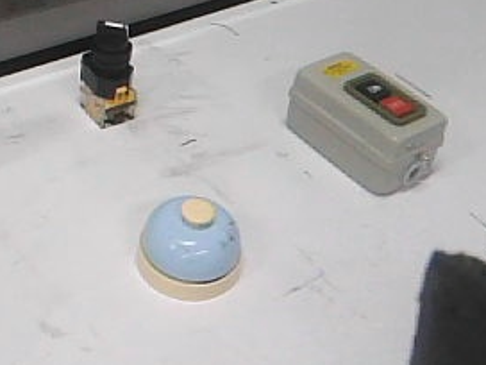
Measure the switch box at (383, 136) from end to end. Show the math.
Actual size ≈ 11.0 cm
Endpoints: (296, 78), (431, 168)
Size in pixels = sqrt((431 - 296)^2 + (168 - 78)^2) = 162 px
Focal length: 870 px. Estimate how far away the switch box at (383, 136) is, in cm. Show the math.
Depth = focal length * actual size / size in pixels = 870 * 11.0 / 162 = 59.1 cm
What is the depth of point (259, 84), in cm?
68.8
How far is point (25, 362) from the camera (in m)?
0.462
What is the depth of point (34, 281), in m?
0.506
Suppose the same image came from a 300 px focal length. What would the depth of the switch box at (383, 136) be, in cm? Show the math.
Depth = focal length * actual size / size in pixels = 300 * 11.0 / 162 = 20.4 cm
